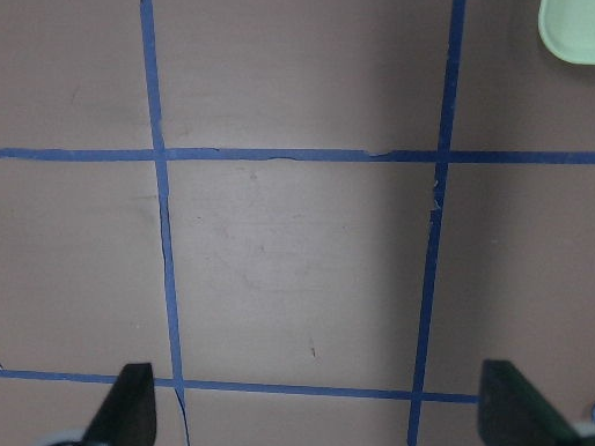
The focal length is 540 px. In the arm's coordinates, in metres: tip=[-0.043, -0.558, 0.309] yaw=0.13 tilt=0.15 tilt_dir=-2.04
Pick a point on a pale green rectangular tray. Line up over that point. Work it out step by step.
Pale green rectangular tray: pixel (587, 24)
Where the gripper would land: (329, 168)
Error right in the picture ≈ 0.191 m
Error up in the picture ≈ 0.108 m
Picture right, in the arm's axes = (cos(yaw), sin(yaw)) = (cos(0.13), sin(0.13)) = (0.992, 0.130)
Picture up, in the arm's axes = (-sin(yaw), cos(yaw)) = (-0.130, 0.992)
Move = error right × picture right + error up × picture up = 0.191 × (0.992, 0.130) + 0.108 × (-0.130, 0.992) = (0.175, 0.132) m
Goal = tip + move = (-0.043, -0.558) + (0.175, 0.132) = (0.132, -0.426) m
Length of the move = √(0.175² + 0.132²) = 0.219 m
Lined up before the move (within 0.02 m)? 0.219 ≥ 0.02, so no
